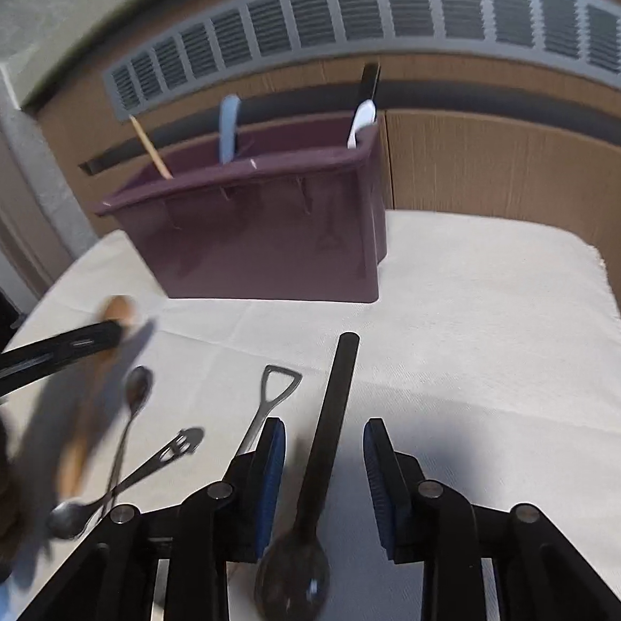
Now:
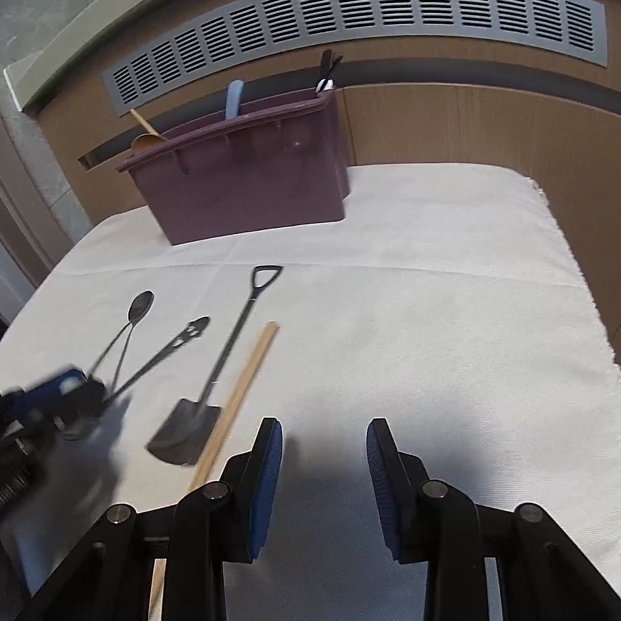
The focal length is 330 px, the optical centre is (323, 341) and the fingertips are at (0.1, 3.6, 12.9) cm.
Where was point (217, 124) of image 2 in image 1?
[217, 171]
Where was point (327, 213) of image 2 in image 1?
[356, 291]
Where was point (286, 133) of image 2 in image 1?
[308, 191]
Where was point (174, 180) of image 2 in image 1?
[167, 230]
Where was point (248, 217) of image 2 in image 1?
[258, 283]
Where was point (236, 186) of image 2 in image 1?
[242, 248]
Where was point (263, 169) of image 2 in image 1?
[278, 233]
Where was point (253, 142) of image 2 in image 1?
[264, 199]
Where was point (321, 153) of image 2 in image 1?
[353, 220]
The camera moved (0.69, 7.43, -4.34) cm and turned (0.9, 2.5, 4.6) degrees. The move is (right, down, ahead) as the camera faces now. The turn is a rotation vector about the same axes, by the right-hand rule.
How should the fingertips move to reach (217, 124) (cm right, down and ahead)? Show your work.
Same point in image 1: (217, 171)
Lens distortion: too large to triangulate
Estimated depth ≈ 19.0 cm
Right of the camera ≈ -7.6 cm
Down from the camera ≈ -15.5 cm
From the fingertips = (right, down, depth) - fingertips = (-7.6, -15.5, 19.0) - (0.1, 3.6, 12.9) = (-7.7, -19.1, 6.1) cm
Between the fingers? no
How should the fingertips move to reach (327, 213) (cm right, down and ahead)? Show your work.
Same point in image 1: (356, 291)
Lens distortion: too large to triangulate
Estimated depth ≈ 25.3 cm
Right of the camera ≈ 0.3 cm
Down from the camera ≈ -10.4 cm
From the fingertips = (right, down, depth) - fingertips = (0.3, -10.4, 25.3) - (0.1, 3.6, 12.9) = (0.2, -14.0, 12.4) cm
Between the fingers? no
